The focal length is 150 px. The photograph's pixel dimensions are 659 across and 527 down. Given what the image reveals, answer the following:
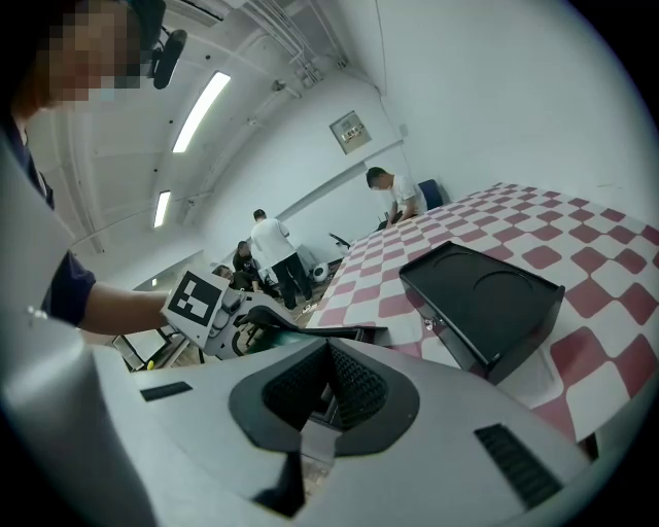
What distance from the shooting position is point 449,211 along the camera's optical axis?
24.29 inches

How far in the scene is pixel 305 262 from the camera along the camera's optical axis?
3243 mm

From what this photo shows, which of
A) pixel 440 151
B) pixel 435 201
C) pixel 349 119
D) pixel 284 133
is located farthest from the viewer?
pixel 284 133

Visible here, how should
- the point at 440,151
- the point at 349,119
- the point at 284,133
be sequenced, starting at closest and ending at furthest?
the point at 440,151
the point at 349,119
the point at 284,133

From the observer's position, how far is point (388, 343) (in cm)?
25.7

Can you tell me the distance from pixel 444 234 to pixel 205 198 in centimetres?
493.9

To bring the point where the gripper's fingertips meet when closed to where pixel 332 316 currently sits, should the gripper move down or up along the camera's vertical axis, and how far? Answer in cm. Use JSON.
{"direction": "down", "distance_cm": 10.0}

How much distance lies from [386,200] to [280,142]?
209.2cm

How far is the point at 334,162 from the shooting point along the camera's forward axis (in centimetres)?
222.6

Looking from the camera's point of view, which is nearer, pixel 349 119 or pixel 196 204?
pixel 349 119

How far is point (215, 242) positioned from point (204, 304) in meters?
5.003

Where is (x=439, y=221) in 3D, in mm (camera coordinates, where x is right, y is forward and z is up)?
(476, 586, 177)

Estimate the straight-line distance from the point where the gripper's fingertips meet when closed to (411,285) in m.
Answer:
0.221

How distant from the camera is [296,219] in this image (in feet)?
9.756

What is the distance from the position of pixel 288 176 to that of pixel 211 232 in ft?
9.944

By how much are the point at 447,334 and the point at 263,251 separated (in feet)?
7.470

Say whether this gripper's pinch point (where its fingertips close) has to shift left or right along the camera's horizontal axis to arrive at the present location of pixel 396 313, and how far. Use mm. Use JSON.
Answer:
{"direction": "right", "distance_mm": 151}

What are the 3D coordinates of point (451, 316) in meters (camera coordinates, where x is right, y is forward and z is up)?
(0.155, 0.163, -0.069)

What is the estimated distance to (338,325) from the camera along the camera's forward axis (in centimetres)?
37.6

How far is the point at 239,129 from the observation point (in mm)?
2021

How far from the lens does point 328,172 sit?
2.328 meters

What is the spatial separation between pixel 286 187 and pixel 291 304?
2061 mm

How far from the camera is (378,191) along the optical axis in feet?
7.548

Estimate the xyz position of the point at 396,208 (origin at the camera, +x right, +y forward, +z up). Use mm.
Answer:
(862, 1851, 694)

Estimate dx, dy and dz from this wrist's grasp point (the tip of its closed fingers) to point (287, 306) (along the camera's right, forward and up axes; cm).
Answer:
(-66.2, 227.6, -64.7)

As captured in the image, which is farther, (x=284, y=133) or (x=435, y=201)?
(x=284, y=133)

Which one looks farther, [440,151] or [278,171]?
[278,171]
